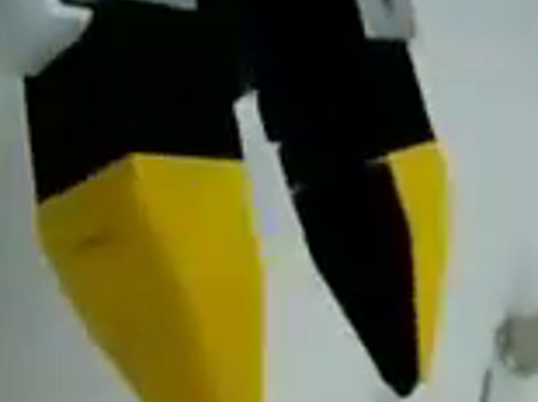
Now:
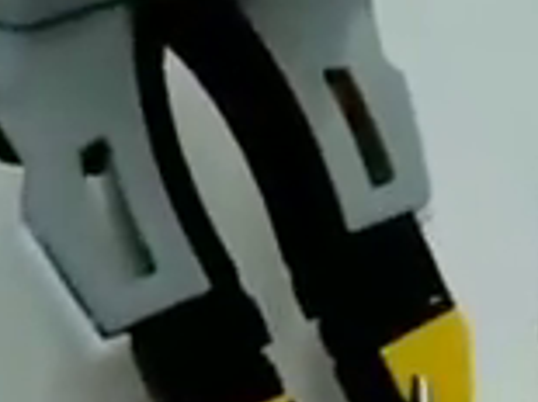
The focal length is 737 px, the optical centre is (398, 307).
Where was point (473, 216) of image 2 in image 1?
[328, 346]
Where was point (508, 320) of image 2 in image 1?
out of view
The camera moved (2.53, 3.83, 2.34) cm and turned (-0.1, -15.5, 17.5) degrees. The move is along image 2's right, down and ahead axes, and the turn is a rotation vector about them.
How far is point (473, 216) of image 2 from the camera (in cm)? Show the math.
In image 1: (328, 346)
Lens distortion: small
With the camera's turn undone = (328, 346) rotated by (0.1, 15.5, -17.5) degrees = (541, 334)
Shift in y = 334 - 216 = 118 px
Pixels from centre = 334 - 307 = 27 px
Depth = (focal length * move down - pixels from centre * move ahead) / shift = (737 * 3.83 - 27 * 2.34) / 118 = (2822.71 - 63.18) / 118 = 2759.53 / 118 = 23.4 cm
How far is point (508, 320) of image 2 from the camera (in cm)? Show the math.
In image 1: out of view, so can't triangulate
Estimated depth: about 21.4 cm
